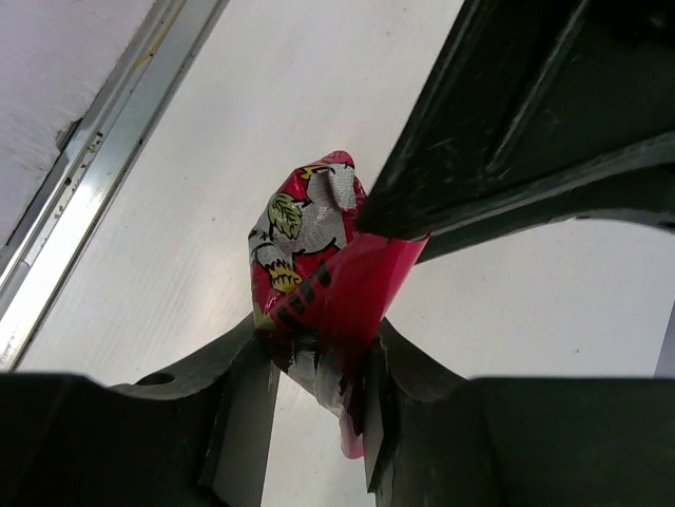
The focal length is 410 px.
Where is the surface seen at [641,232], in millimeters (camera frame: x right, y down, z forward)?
(423, -37, 568)

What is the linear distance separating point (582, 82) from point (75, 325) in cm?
32.4

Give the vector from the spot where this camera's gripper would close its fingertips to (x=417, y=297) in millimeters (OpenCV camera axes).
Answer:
(85, 21, 262)

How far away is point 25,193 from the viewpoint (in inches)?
10.80

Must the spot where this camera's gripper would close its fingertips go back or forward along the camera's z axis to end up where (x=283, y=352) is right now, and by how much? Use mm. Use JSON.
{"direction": "back", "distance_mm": 33}

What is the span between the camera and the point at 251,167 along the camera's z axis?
0.344 m

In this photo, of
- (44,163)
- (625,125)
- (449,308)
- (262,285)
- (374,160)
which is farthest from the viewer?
(449,308)

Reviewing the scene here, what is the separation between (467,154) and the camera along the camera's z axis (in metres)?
0.091

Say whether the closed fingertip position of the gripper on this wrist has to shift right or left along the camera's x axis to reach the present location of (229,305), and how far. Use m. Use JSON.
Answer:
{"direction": "left", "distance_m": 0.082}

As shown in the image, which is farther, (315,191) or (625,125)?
(315,191)

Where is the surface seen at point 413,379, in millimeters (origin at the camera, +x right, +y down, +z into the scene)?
(14, 22, 76)

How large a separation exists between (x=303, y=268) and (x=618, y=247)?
0.580 metres

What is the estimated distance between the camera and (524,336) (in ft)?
1.554

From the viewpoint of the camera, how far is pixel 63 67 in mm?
286

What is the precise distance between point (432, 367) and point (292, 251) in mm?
49

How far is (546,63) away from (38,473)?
10.1cm

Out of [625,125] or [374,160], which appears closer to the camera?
[625,125]

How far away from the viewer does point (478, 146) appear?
9.1 centimetres

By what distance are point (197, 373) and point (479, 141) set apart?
7.6 cm

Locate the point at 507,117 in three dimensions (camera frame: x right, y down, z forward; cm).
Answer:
(3.7, -3.1, 8.9)

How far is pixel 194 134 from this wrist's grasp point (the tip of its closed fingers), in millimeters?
235

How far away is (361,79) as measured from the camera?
15.24 inches

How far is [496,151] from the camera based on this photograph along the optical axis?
0.298 ft

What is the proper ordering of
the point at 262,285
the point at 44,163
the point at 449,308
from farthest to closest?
the point at 449,308 → the point at 44,163 → the point at 262,285

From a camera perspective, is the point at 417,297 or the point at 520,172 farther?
the point at 417,297

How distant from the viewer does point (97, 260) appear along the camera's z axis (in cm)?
29.6

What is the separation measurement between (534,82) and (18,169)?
31.7cm
